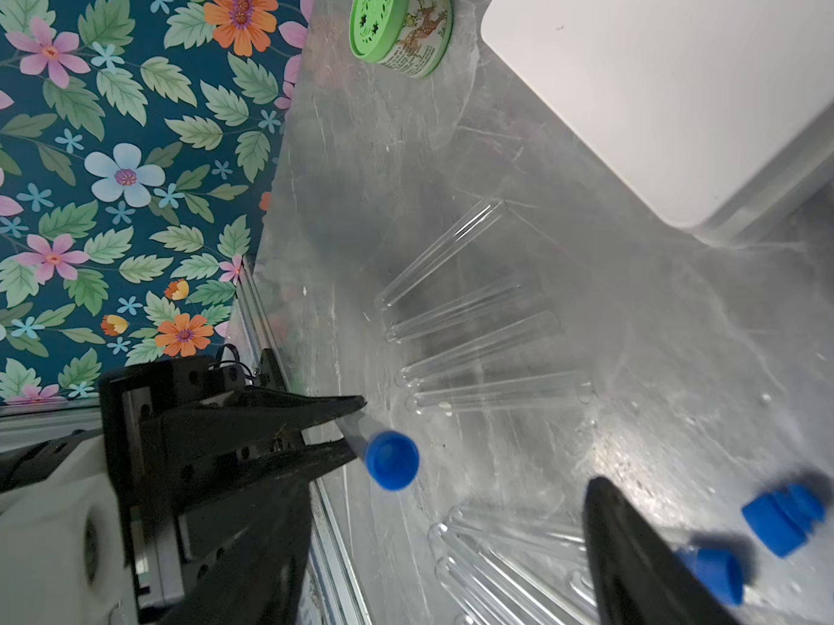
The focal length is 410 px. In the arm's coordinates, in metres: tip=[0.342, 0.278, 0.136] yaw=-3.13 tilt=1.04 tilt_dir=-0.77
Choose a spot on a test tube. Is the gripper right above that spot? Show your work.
Test tube: pixel (490, 210)
Spot straight below the gripper: (661, 437)
Offset right in the image ≈ -0.090 m
Offset up in the image ≈ 0.115 m
Image right, in the arm's axes = (cos(yaw), sin(yaw)) = (cos(-3.13), sin(-3.13)) = (-1.000, -0.012)
Image up, in the arm's axes = (-sin(yaw), cos(yaw)) = (0.012, -1.000)
Move = offset right × image right + offset up × image up = -0.090 × (-1.000, -0.012) + 0.115 × (0.012, -1.000) = (0.091, -0.114) m
Target = tip + move = (0.342, 0.278) + (0.091, -0.114) = (0.433, 0.164) m
Distance to move = √(0.091² + (-0.114)²) = 0.146 m
Lined up (within 0.02 m)? 0.146 ≥ 0.02, so no
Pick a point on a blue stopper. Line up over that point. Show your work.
Blue stopper: pixel (393, 453)
Spot straight below the gripper: (661, 437)
Offset right in the image ≈ -0.037 m
Offset up in the image ≈ 0.002 m
Image right, in the arm's axes = (cos(yaw), sin(yaw)) = (cos(-3.13), sin(-3.13)) = (-1.000, -0.012)
Image up, in the arm's axes = (-sin(yaw), cos(yaw)) = (0.012, -1.000)
Move = offset right × image right + offset up × image up = -0.037 × (-1.000, -0.012) + 0.002 × (0.012, -1.000) = (0.037, -0.002) m
Target = tip + move = (0.342, 0.278) + (0.037, -0.002) = (0.379, 0.276) m
Distance to move = √(0.037² + (-0.002)²) = 0.037 m
Lined up to begin with (within 0.02 m)? 0.037 ≥ 0.02, so no
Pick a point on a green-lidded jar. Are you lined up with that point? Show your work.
Green-lidded jar: pixel (401, 13)
Spot straight below the gripper: (661, 437)
Offset right in the image ≈ -0.121 m
Offset up in the image ≈ 0.241 m
Image right, in the arm's axes = (cos(yaw), sin(yaw)) = (cos(-3.13), sin(-3.13)) = (-1.000, -0.012)
Image up, in the arm's axes = (-sin(yaw), cos(yaw)) = (0.012, -1.000)
Move = offset right × image right + offset up × image up = -0.121 × (-1.000, -0.012) + 0.241 × (0.012, -1.000) = (0.124, -0.240) m
Target = tip + move = (0.342, 0.278) + (0.124, -0.240) = (0.466, 0.038) m
Distance to move = √(0.124² + (-0.240)²) = 0.270 m
Lined up (within 0.02 m)? 0.270 ≥ 0.02, so no
